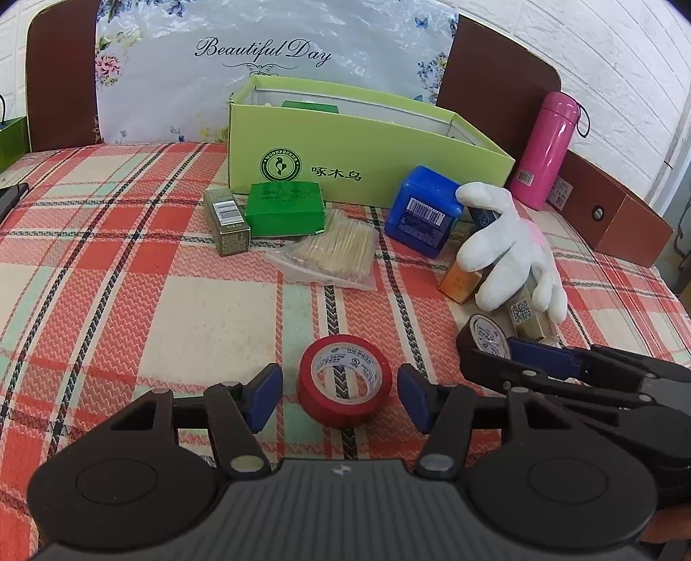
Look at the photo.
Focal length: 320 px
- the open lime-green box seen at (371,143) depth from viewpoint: 25.6 centimetres
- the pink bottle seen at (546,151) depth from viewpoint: 37.2 centimetres
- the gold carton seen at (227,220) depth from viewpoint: 21.4 centimetres
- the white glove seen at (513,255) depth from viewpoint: 21.9 centimetres
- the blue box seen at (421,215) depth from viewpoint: 25.2 centimetres
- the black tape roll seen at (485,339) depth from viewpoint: 18.4 centimetres
